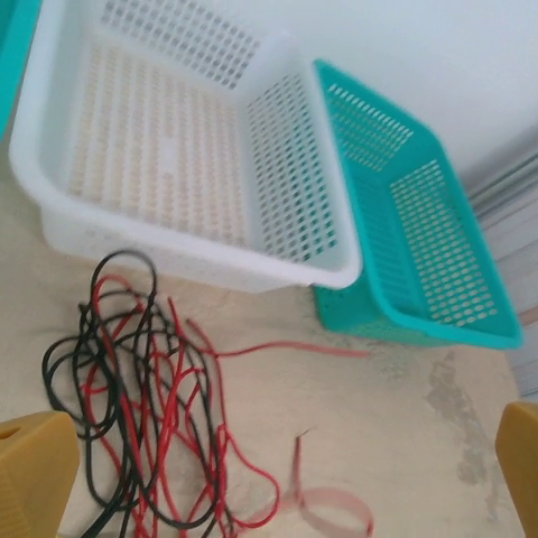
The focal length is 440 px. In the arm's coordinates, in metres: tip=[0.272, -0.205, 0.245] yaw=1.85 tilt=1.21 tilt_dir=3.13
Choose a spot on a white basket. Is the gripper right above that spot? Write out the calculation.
White basket: pixel (173, 137)
Where the gripper would land: (23, 528)
Error right in the picture ≈ 0.021 m
Error up in the picture ≈ 0.350 m
Picture right, in the arm's axes = (cos(yaw), sin(yaw)) = (cos(1.85), sin(1.85)) = (-0.276, 0.961)
Picture up, in the arm's axes = (-sin(yaw), cos(yaw)) = (-0.961, -0.276)
Move = error right × picture right + error up × picture up = 0.021 × (-0.276, 0.961) + 0.350 × (-0.961, -0.276) = (-0.342, -0.076) m
Target = tip + move = (0.272, -0.205) + (-0.342, -0.076) = (-0.070, -0.281) m
Distance to move = √((-0.342)² + (-0.076)²) = 0.350 m
Lined up (within 0.02 m)? 0.350 ≥ 0.02, so no
